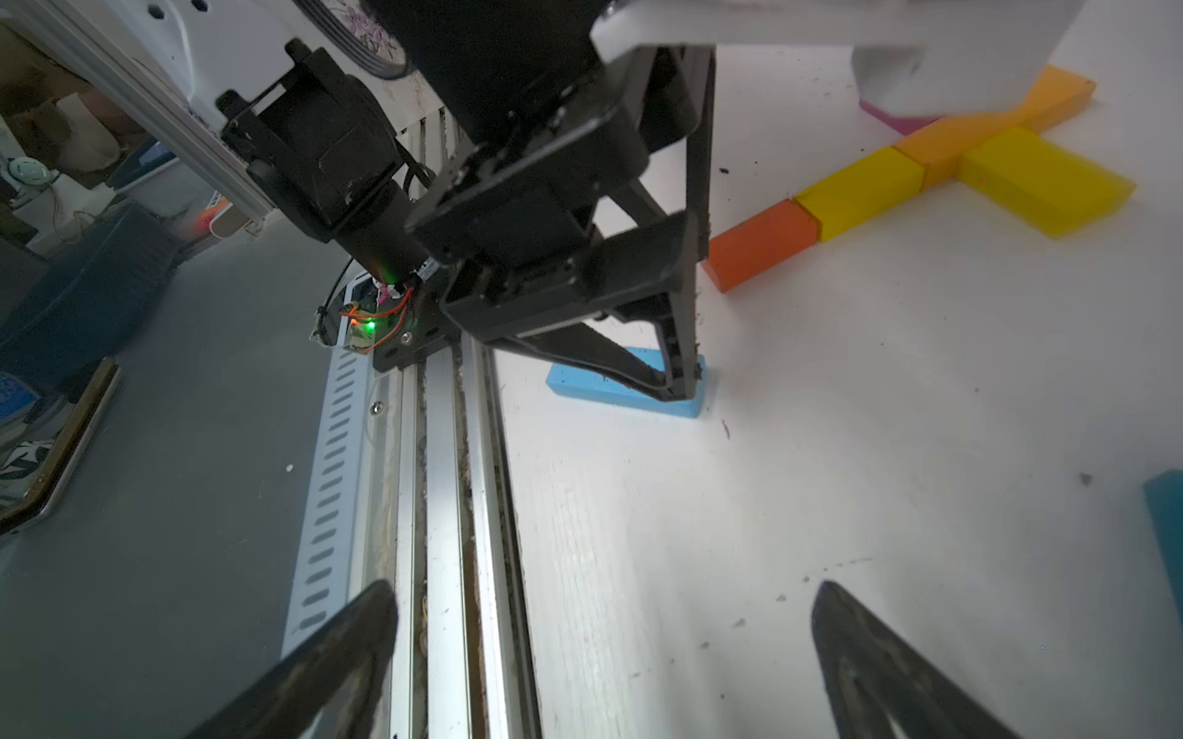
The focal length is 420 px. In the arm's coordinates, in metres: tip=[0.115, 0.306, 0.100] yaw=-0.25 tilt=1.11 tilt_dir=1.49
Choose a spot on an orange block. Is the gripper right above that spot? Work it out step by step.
Orange block: at (758, 253)
Where the gripper would land: (672, 640)
Error right in the image ≈ 0.071 m
Error up in the image ≈ 0.175 m
Image right, in the arm's axes = (cos(yaw), sin(yaw)) = (cos(-0.25), sin(-0.25)) = (0.969, -0.247)
Image up, in the arm's axes = (-sin(yaw), cos(yaw)) = (0.247, 0.969)
Move = error right * image right + error up * image up = 0.071 * (0.969, -0.247) + 0.175 * (0.247, 0.969) = (0.112, 0.152) m
Target = tip + move = (0.115, 0.306) + (0.112, 0.152) = (0.227, 0.458) m
Length of the move = sqrt(0.112^2 + 0.152^2) = 0.189 m
Lined up (within 0.02 m)? 0.189 >= 0.02, so no
